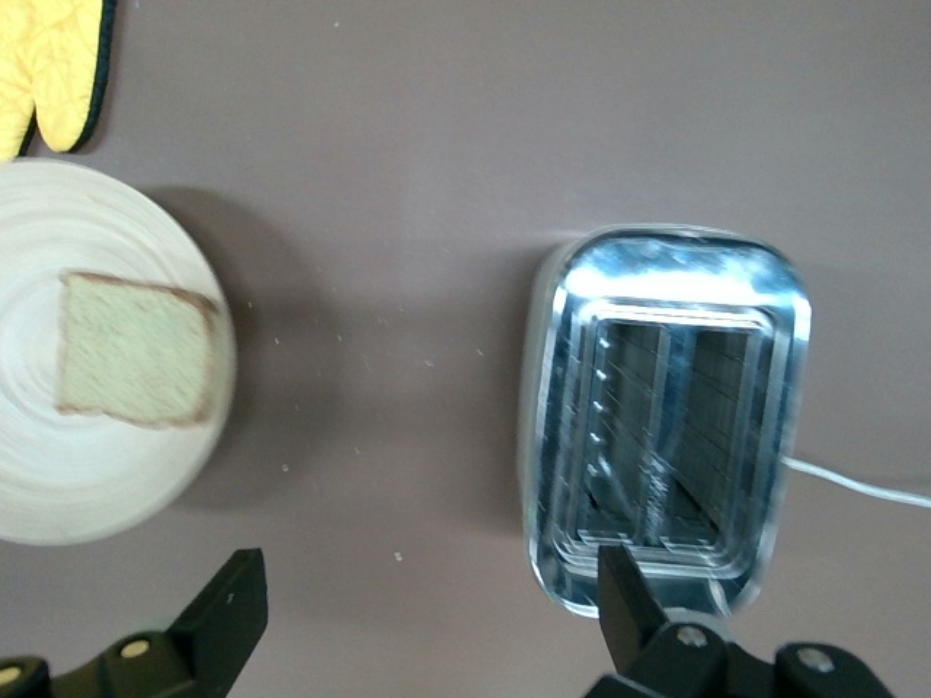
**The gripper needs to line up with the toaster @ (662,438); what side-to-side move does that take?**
right: 130 mm

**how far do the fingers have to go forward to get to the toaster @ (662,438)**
176 mm

